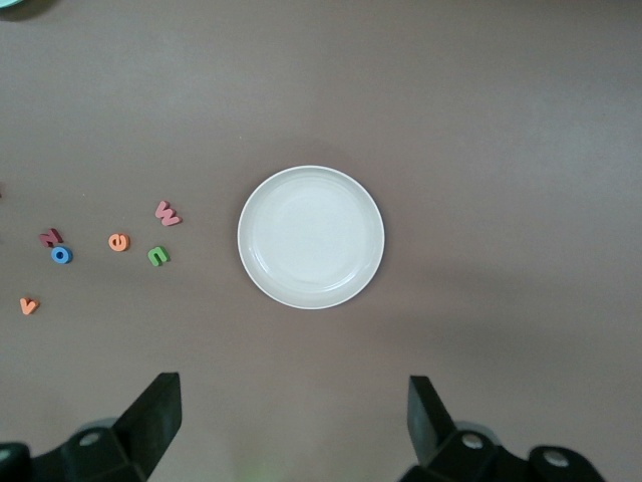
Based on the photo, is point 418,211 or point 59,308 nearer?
point 418,211

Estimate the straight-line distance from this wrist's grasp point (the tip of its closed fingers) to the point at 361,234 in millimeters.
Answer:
385

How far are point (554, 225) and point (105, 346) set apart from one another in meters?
0.69

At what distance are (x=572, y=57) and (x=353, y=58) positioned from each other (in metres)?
0.28

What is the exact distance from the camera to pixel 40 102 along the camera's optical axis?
0.52 m

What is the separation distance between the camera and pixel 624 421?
1.928 feet

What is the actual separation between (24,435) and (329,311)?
0.55 meters

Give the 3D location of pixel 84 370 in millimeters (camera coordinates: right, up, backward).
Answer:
(-377, -201, -608)

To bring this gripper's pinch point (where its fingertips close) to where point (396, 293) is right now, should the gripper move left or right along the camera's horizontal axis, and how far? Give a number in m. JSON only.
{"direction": "right", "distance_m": 0.116}

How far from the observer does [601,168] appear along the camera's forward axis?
1.691 ft

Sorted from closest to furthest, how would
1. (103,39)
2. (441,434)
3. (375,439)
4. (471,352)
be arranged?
(441,434) → (103,39) → (471,352) → (375,439)

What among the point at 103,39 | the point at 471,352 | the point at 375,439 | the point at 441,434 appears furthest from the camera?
the point at 375,439

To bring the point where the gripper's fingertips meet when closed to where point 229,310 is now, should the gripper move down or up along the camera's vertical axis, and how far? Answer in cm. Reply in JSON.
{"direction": "down", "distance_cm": 4.2}

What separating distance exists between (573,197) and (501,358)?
9.94 inches

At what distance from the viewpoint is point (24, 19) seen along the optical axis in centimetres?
50.1

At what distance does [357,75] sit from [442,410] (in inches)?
18.31

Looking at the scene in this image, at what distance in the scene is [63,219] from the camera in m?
0.56

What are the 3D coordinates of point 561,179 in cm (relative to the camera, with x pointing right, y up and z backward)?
(32.1, 8.6, -52.0)

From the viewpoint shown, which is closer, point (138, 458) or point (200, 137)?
point (138, 458)

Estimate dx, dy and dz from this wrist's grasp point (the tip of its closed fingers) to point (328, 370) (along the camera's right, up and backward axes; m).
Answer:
(0.018, -0.134, -0.427)

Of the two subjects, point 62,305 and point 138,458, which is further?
point 62,305

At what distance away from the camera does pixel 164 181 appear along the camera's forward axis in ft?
1.77

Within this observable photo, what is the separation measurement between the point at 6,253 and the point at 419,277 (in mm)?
609

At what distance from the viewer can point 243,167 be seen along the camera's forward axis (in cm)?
53.2

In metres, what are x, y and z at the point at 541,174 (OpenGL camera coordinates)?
(0.293, 0.092, -0.519)

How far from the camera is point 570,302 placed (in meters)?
0.56

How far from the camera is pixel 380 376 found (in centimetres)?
58.9
